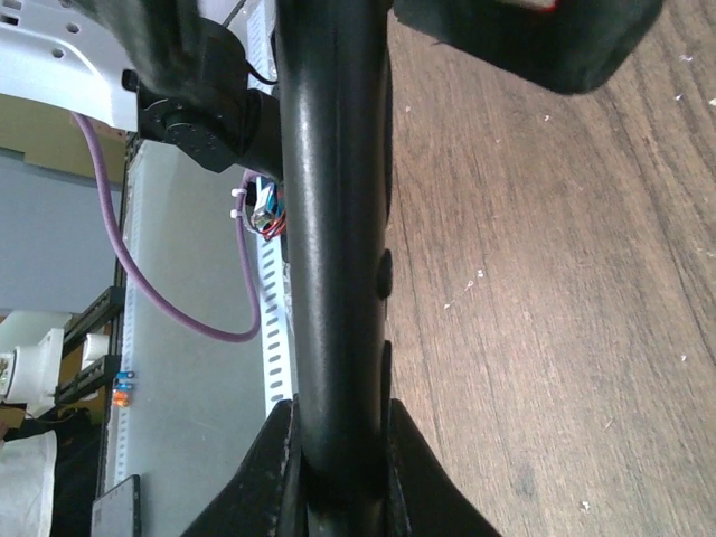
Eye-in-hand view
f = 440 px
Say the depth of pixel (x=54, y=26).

0.257 m

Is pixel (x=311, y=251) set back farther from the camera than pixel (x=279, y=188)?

no

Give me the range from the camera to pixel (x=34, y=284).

2.883 m

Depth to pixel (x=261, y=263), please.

0.417 m

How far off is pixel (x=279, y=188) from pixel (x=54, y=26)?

0.195 m

